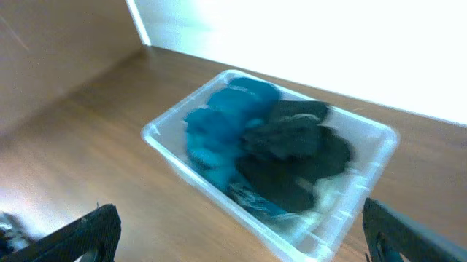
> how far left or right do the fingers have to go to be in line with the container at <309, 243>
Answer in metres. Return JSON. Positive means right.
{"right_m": 0.131}
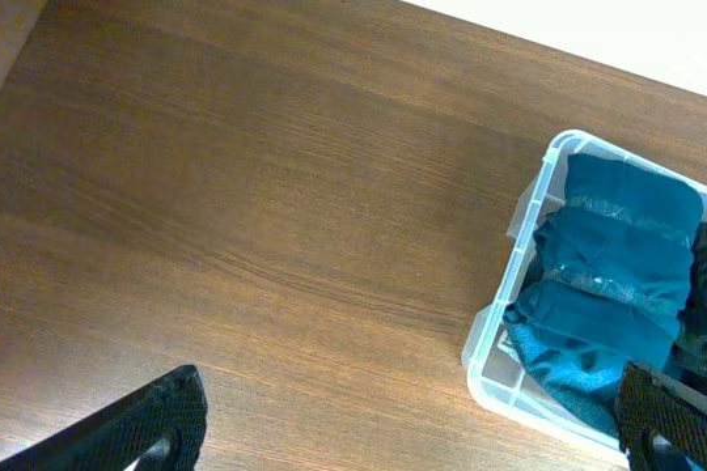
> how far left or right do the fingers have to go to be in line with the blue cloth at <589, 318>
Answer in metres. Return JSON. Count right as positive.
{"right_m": 0.155}
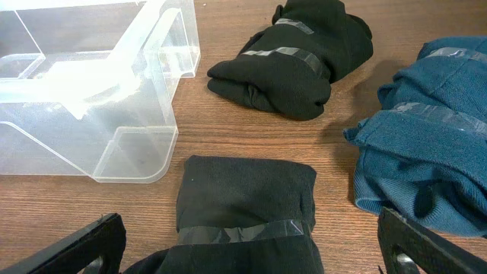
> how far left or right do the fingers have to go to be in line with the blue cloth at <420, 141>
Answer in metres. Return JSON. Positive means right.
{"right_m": 0.136}
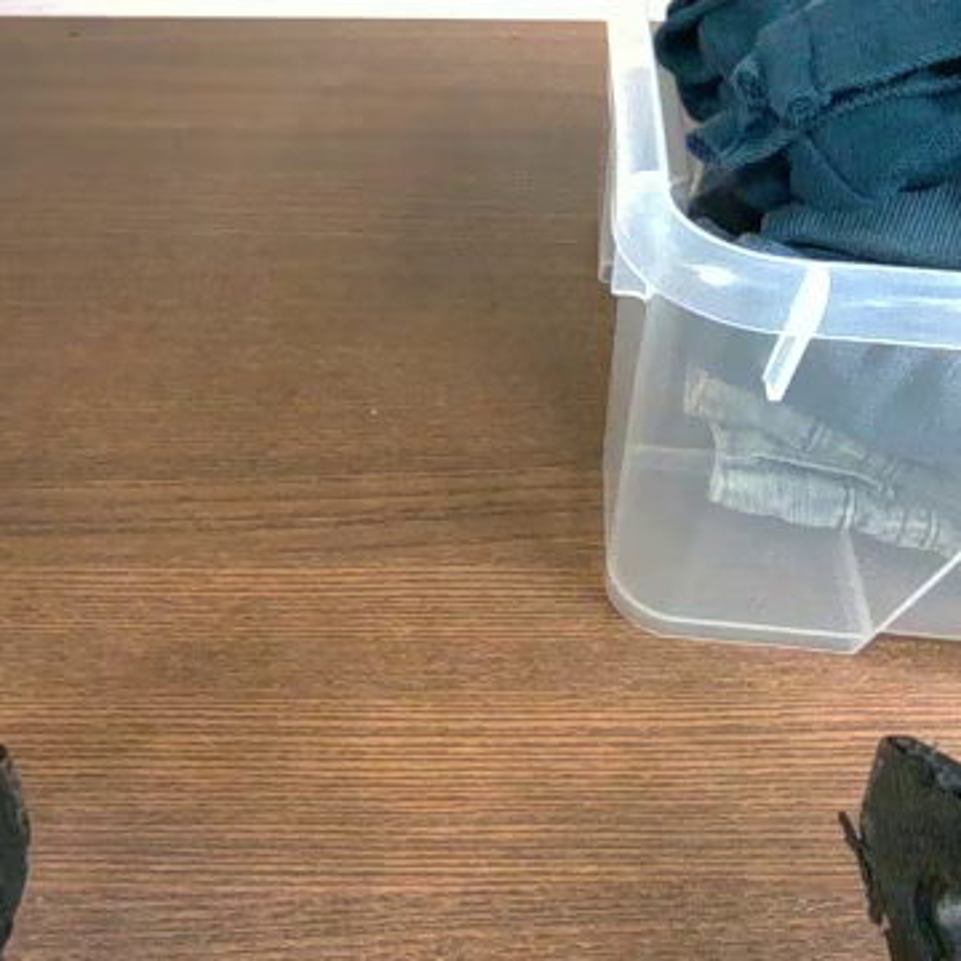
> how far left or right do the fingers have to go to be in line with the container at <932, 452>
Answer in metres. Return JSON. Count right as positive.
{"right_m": 0.100}
